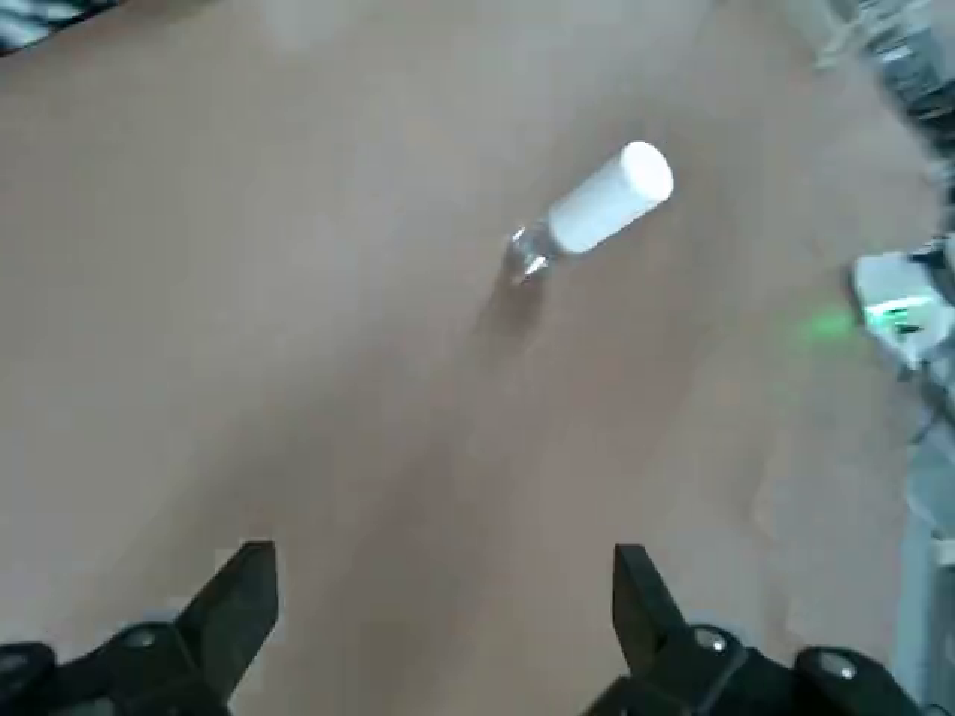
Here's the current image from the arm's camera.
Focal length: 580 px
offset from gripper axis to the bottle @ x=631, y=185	13.4cm right / 16.3cm up
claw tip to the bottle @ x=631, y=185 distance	42.9cm
